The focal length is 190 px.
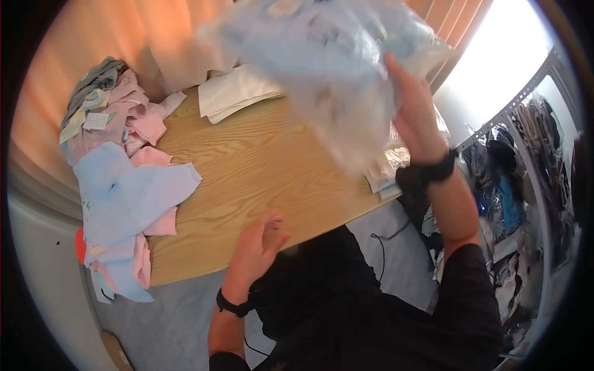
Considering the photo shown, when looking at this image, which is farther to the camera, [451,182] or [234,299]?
[234,299]

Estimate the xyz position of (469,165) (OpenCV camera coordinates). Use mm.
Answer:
(785, -62, 612)

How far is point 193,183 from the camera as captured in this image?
399 millimetres

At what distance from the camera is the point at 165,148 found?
1.444 ft

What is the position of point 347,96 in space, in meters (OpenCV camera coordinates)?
(0.051, -0.088, 0.184)

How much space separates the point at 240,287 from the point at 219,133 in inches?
15.03

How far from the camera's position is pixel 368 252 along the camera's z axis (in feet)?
3.617

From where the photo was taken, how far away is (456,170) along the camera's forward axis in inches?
8.12

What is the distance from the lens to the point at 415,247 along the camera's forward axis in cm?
108.2

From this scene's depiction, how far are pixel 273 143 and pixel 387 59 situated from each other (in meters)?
0.335

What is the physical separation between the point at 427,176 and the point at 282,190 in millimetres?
297

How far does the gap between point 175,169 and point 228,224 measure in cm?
19.2

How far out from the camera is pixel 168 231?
34.9 centimetres

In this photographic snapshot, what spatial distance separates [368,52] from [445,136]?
452 mm

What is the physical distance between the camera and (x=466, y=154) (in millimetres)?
637

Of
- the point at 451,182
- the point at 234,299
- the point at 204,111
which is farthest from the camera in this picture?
the point at 204,111

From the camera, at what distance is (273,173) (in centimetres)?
43.6

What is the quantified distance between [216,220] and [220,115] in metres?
0.281

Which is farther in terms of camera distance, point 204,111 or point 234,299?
point 204,111

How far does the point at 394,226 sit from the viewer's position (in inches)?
47.99

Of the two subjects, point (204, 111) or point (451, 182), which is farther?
point (204, 111)

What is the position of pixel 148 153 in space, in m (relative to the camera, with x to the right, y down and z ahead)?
(-0.397, -0.065, 0.378)

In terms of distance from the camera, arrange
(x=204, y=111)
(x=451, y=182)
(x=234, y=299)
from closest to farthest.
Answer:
(x=451, y=182) < (x=234, y=299) < (x=204, y=111)
